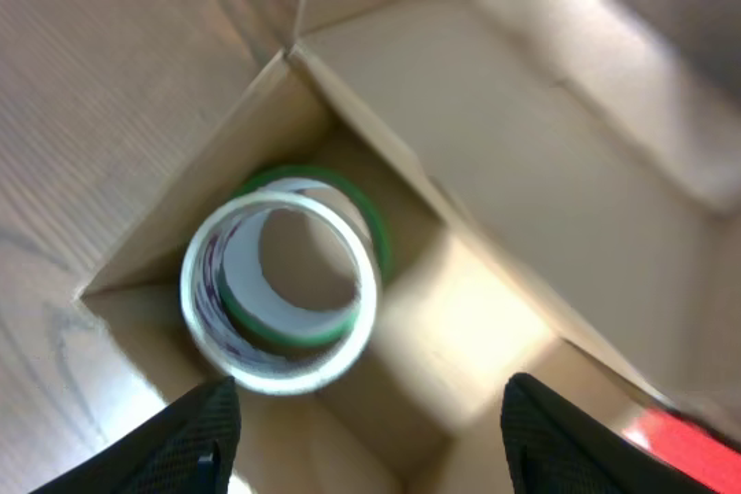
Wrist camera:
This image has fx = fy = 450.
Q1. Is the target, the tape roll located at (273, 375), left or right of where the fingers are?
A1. Left, that's it.

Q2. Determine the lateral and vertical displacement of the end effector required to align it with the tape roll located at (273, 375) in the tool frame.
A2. Shift 0.044 meters left and 0.067 meters down.

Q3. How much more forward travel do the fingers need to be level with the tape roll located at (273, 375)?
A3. 0.087 meters forward.

